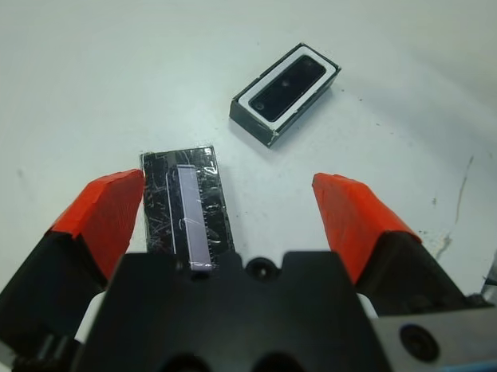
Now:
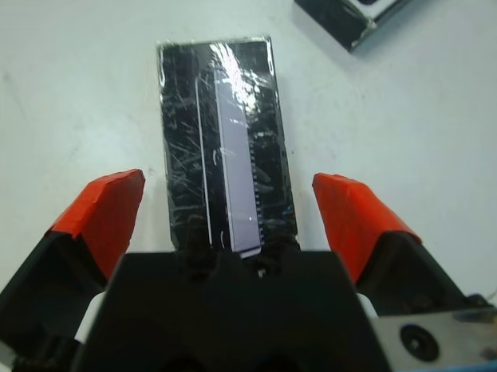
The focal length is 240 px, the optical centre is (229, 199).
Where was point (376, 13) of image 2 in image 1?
[278, 126]
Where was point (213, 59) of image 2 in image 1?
[177, 161]
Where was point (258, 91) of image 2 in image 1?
[207, 178]
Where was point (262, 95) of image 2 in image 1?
[209, 181]
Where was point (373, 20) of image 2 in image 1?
[276, 131]
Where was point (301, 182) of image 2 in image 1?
[244, 235]
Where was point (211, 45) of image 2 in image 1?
[176, 152]
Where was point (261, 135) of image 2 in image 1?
[210, 206]
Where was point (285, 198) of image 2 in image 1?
[230, 248]
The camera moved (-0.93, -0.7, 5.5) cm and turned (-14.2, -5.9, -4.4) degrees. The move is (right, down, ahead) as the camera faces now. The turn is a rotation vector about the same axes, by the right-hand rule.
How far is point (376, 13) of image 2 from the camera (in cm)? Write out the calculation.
Match in image 1: (278, 126)
Lens distortion: small
Corrected for the turn = (278, 126) rotated by (14.2, 5.9, 4.4) degrees = (321, 56)
Shift in x = 321 − 376 = -55 px
Pixels from centre = 321 − 229 = 92 px
Depth = (focal length × move right − pixels from centre × move ahead) / shift = (240 × (-0.93) − 92 × 5.5) / (-55) = (-223.2 − 506) / (-55) = -729.2 / (-55) = 13.3 cm
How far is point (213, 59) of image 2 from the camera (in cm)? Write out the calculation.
Match in image 1: (177, 161)
Lens distortion: small
Corrected for the turn = (177, 161) rotated by (14.2, 5.9, 4.4) degrees = (205, 94)
Shift in y = 94 − 59 = 35 px
Pixels from centre = 94 − 199 = -105 px
Depth = (focal length × move down − pixels from centre × move ahead) / shift = (240 × (-0.7) − (-105) × 5.5) / 35 = (-168 − (-577.5)) / 35 = 409.5 / 35 = 11.7 cm
